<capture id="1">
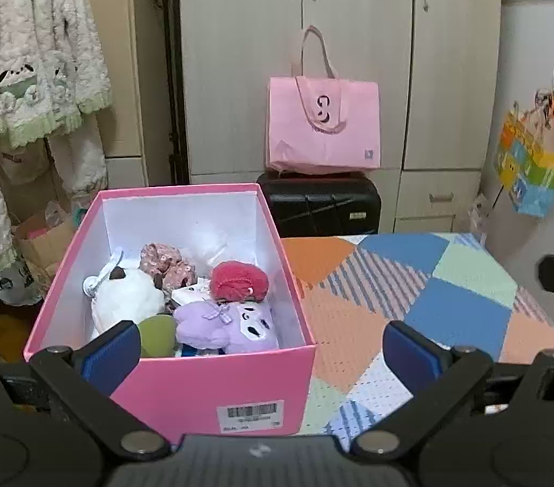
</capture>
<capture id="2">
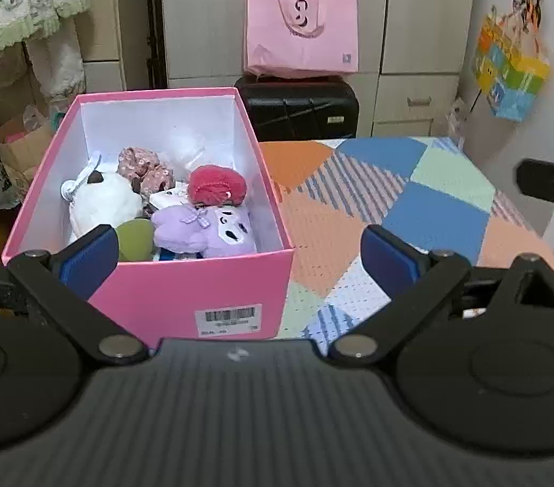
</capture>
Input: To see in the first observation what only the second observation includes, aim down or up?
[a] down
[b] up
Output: a
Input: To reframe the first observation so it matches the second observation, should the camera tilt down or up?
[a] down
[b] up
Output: a
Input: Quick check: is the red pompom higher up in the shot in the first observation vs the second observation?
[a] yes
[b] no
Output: b
